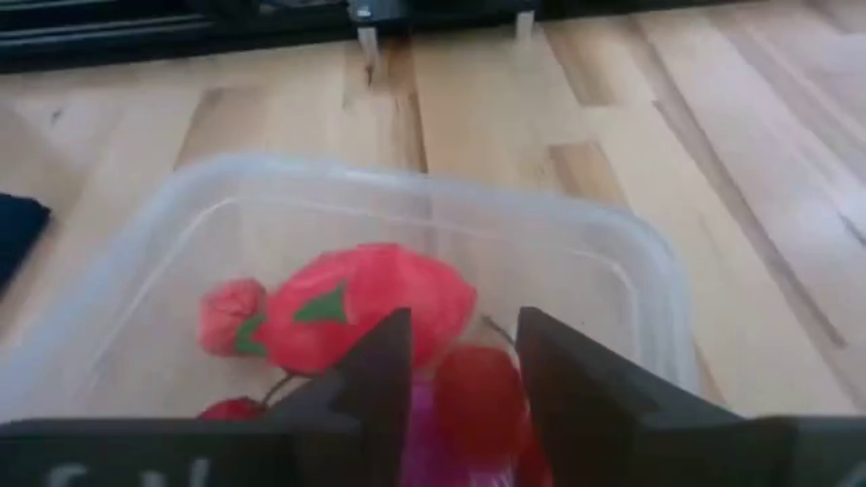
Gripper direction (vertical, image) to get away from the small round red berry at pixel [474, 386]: up.
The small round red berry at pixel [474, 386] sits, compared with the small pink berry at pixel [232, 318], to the right in the photo.
